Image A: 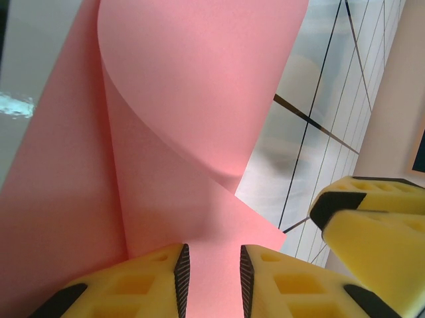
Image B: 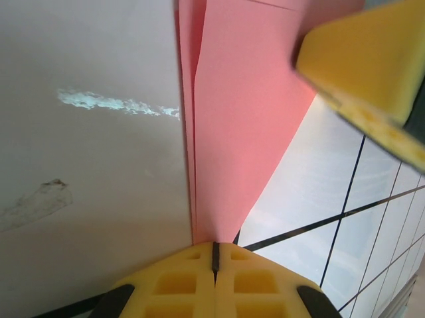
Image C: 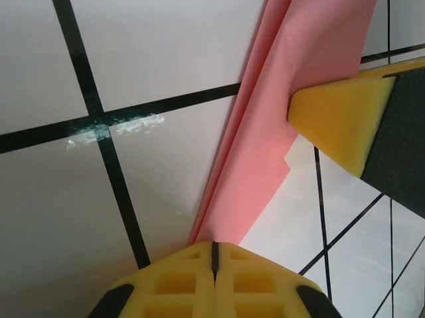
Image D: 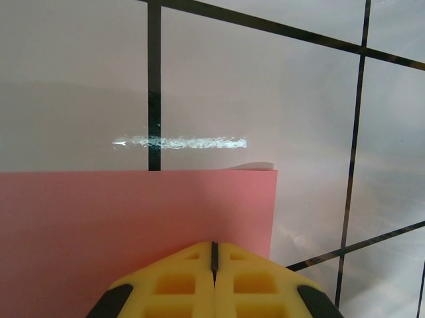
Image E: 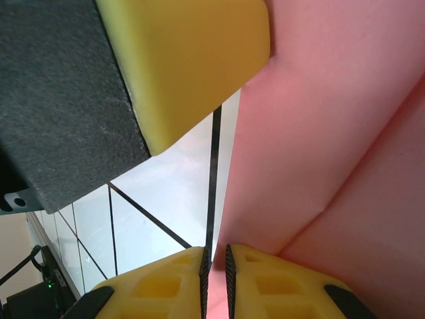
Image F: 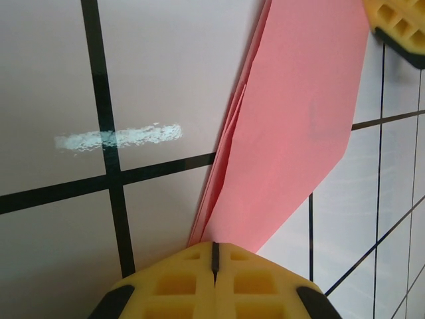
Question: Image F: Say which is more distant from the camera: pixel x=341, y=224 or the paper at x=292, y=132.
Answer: Pixel x=341, y=224.

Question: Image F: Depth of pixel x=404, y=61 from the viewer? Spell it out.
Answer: Twenty-one centimetres.

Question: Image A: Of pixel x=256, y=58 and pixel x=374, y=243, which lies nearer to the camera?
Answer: Pixel x=374, y=243.

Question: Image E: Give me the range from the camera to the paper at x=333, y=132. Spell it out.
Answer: Six centimetres.

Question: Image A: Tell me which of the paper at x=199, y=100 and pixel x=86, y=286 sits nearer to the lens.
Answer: Pixel x=86, y=286.

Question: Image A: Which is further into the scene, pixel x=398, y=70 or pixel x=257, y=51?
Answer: Pixel x=398, y=70.

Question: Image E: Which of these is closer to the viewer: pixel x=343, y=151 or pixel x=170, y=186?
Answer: Pixel x=343, y=151.

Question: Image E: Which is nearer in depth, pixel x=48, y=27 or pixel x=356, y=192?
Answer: Pixel x=48, y=27.

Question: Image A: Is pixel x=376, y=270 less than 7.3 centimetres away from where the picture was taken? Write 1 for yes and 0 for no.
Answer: 0

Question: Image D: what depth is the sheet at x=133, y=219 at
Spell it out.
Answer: Eight centimetres.

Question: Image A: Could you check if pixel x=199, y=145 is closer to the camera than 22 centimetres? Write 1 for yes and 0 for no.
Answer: 1

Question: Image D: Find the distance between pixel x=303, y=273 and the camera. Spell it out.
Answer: Twelve centimetres.

